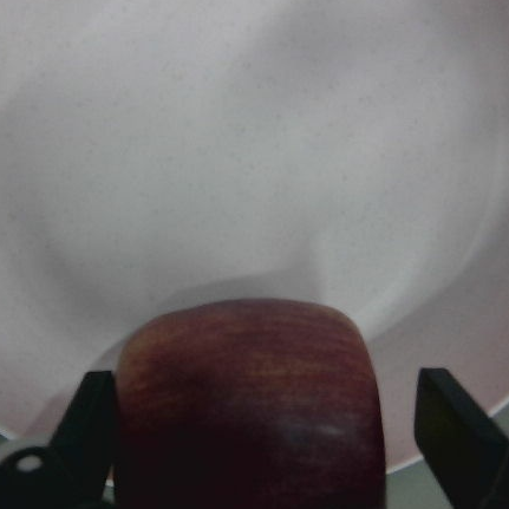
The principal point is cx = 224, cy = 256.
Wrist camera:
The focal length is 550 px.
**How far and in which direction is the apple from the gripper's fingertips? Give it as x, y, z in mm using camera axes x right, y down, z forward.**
(-6, -2, -43)

